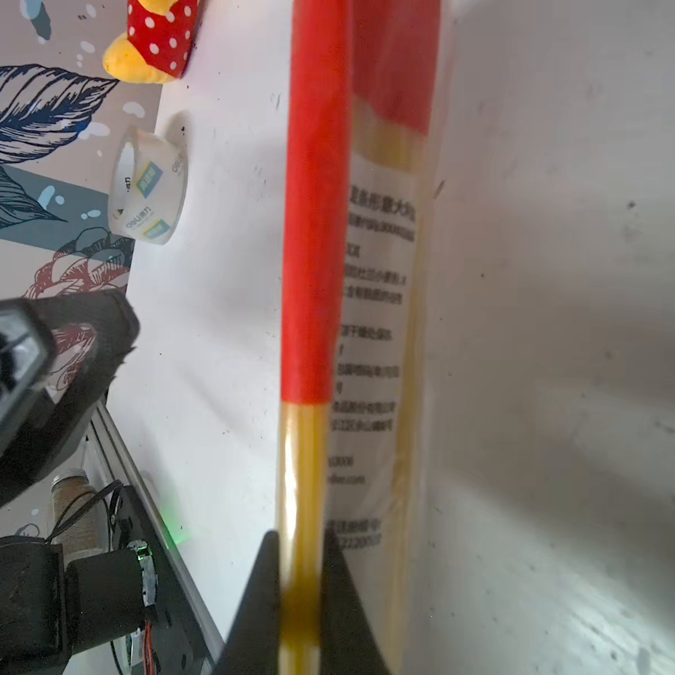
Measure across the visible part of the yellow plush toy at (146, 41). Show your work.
Actual span ≈ 7.4 cm
Opposite edges: (113, 41), (191, 41)
Span in the image = 191 - 113 = 78 px
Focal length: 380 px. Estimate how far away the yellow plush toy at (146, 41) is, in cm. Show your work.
Distance from the camera = focal length · actual span / span in the image = 380 · 7.4 / 78 = 36.1 cm
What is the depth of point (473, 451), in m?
0.142
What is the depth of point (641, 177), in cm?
11.1
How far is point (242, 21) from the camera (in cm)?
32.2
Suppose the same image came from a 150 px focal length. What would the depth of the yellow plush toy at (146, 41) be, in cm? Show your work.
Distance from the camera = focal length · actual span / span in the image = 150 · 7.4 / 78 = 14.2 cm
